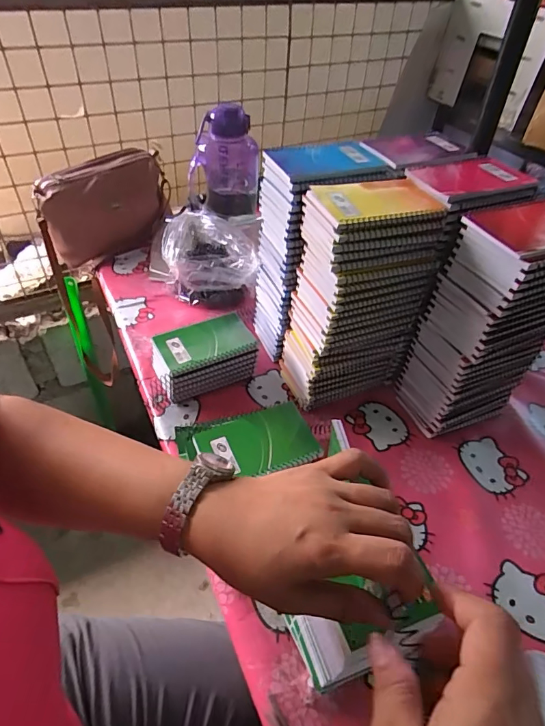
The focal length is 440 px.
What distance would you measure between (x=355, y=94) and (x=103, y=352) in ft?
2.90

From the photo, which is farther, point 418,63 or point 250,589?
point 418,63

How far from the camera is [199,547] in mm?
261

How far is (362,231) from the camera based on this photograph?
45.5 cm

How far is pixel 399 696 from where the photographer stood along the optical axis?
20.0 cm

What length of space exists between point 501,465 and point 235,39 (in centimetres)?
91.1

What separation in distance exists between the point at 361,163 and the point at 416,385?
0.30 meters

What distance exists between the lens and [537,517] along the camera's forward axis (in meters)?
0.53

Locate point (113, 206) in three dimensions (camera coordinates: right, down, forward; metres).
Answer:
(-0.311, -0.304, 0.855)

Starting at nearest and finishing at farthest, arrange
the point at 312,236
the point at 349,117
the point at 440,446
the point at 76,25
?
1. the point at 312,236
2. the point at 440,446
3. the point at 76,25
4. the point at 349,117

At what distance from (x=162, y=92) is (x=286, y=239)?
55.9 centimetres

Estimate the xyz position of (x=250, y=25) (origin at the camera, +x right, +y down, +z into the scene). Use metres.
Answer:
(-0.043, -0.665, 0.875)

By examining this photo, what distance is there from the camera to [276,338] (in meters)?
0.67

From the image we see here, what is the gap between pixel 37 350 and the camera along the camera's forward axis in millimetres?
1029

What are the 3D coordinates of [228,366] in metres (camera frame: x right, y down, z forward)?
(-0.062, 0.004, 0.614)

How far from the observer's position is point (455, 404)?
0.56 meters

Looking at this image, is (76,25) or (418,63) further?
(418,63)

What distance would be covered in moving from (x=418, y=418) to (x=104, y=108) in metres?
0.80

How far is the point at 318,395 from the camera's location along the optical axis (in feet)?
2.02

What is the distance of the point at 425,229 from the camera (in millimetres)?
483

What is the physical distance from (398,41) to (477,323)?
0.91 meters

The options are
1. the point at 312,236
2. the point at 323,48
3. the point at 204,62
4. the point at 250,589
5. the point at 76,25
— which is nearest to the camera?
the point at 250,589

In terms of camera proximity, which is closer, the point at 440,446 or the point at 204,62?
the point at 440,446
